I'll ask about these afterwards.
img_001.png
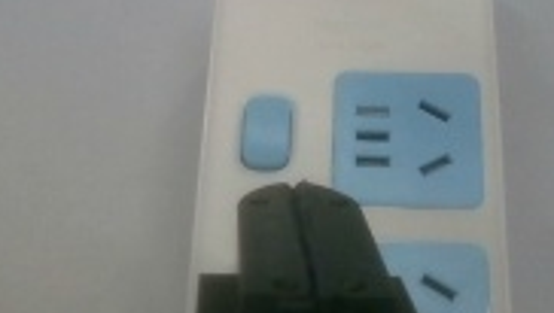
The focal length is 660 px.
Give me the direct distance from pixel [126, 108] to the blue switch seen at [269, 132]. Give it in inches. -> ~2.3 in
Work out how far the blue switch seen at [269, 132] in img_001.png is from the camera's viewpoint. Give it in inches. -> ~6.2 in
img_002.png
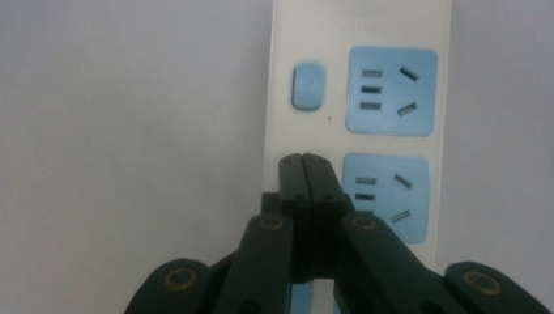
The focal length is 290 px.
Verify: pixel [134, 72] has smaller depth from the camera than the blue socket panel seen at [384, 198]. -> No
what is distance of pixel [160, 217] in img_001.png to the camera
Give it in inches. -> ~7.2 in
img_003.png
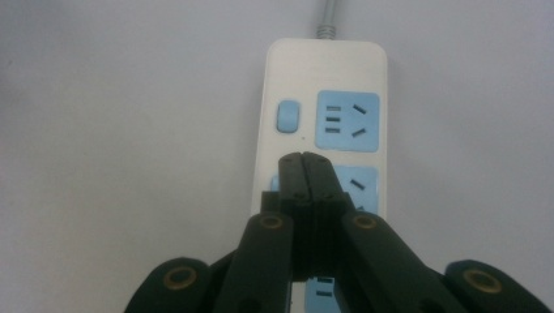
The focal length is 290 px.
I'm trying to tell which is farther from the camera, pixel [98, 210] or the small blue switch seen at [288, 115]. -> Pixel [98, 210]
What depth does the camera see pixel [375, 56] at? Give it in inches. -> ~6.5 in
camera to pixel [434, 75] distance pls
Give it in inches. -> ~7.5 in
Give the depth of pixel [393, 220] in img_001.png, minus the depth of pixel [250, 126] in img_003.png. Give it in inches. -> -1.6 in
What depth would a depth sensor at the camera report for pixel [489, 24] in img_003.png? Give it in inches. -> ~7.7 in
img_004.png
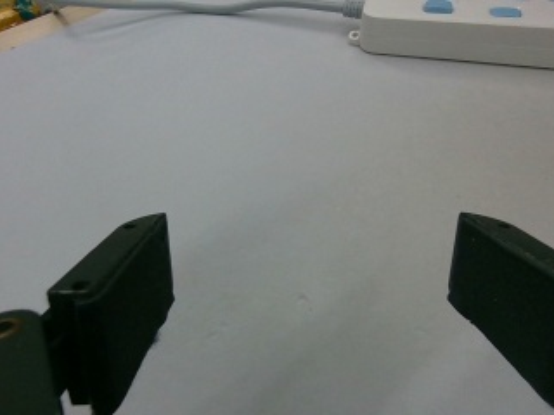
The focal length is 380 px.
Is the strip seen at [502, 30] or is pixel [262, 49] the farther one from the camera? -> Pixel [262, 49]
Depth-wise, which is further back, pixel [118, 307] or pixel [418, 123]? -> Pixel [418, 123]
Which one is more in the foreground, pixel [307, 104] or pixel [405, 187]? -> Pixel [405, 187]
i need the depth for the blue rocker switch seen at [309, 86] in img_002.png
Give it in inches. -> ~4.4 in
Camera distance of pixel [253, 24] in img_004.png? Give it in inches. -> ~12.8 in
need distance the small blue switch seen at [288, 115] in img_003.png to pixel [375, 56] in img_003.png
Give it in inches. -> ~2.5 in
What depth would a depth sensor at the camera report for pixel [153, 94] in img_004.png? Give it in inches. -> ~10.9 in
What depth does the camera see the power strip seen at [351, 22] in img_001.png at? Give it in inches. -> ~6.7 in
